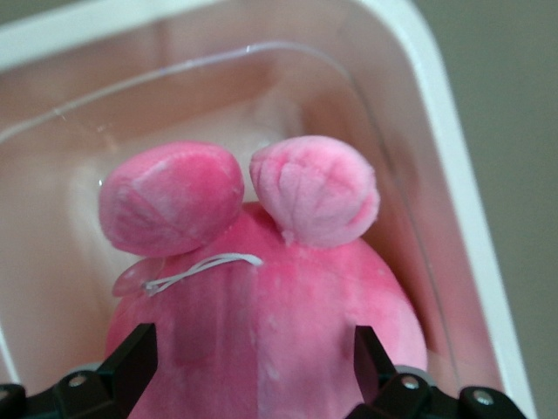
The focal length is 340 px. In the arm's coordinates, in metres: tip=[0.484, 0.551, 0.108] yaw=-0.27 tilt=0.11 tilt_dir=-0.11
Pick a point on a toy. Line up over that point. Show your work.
Toy: at (255, 290)
Spot straight below the gripper: (258, 333)
Offset right in the picture ≈ -0.002 m
Offset up in the picture ≈ 0.021 m
Picture right, in the arm's axes = (cos(yaw), sin(yaw)) = (cos(-0.27), sin(-0.27)) = (0.964, -0.267)
Picture up, in the arm's axes = (-sin(yaw), cos(yaw)) = (0.267, 0.964)
Move = offset right · picture right + offset up · picture up = -0.002 · (0.964, -0.267) + 0.021 · (0.267, 0.964) = (0.004, 0.021) m
New position = tip + move = (0.484, 0.551) + (0.004, 0.021) = (0.488, 0.572) m
Distance to move = √(0.004² + 0.021²) = 0.021 m
Already lined up (within 0.02 m)? 0.021 ≥ 0.02, so no
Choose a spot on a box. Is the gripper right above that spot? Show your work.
Box: at (107, 80)
Spot straight below the gripper: (258, 333)
Offset right in the picture ≈ -0.066 m
Offset up in the picture ≈ 0.120 m
Picture right, in the arm's axes = (cos(yaw), sin(yaw)) = (cos(-0.27), sin(-0.27)) = (0.964, -0.267)
Picture up, in the arm's axes = (-sin(yaw), cos(yaw)) = (0.267, 0.964)
Move = offset right · picture right + offset up · picture up = -0.066 · (0.964, -0.267) + 0.120 · (0.267, 0.964) = (-0.032, 0.133) m
New position = tip + move = (0.484, 0.551) + (-0.032, 0.133) = (0.452, 0.684) m
Distance to move = √((-0.032)² + 0.133²) = 0.137 m
Lined up (within 0.02 m)? 0.137 ≥ 0.02, so no
